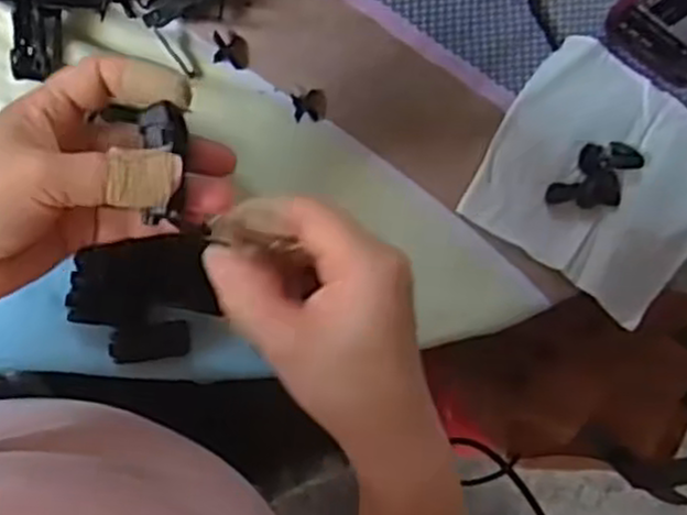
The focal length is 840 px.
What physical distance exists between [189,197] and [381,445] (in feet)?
0.410

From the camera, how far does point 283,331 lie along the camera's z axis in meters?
0.325

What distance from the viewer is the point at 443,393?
1063 mm

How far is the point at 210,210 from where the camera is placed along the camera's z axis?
0.339 meters

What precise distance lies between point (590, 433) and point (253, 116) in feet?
1.733

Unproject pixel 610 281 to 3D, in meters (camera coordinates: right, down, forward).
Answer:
(0.169, 0.017, 0.582)

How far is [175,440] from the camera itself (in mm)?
446

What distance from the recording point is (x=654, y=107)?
1.956 feet

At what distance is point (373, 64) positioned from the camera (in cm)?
54.2

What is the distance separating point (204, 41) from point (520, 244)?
0.238 m

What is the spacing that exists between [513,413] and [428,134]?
506 mm

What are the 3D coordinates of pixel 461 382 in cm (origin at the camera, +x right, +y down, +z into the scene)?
(13.6, 15.2, 104.1)

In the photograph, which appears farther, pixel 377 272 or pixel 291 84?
pixel 291 84

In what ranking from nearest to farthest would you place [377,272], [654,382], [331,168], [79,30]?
[377,272], [79,30], [331,168], [654,382]

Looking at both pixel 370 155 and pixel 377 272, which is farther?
pixel 370 155

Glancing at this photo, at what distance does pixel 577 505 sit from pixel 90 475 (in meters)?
1.331

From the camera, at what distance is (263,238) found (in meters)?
0.345

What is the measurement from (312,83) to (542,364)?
528mm

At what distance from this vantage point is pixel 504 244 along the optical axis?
563mm

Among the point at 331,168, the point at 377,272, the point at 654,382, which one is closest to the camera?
the point at 377,272

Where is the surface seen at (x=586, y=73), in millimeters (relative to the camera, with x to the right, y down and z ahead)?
(150, -116, 574)

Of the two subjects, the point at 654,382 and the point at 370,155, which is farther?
the point at 654,382

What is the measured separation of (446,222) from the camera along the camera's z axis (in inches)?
21.75
